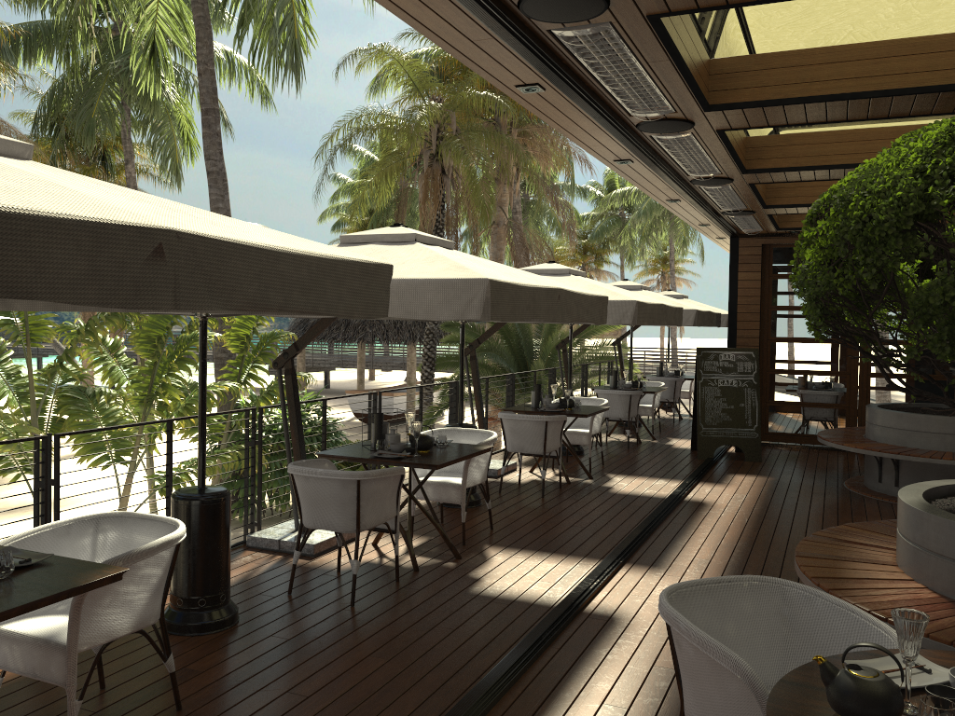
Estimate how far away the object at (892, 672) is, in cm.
212.6
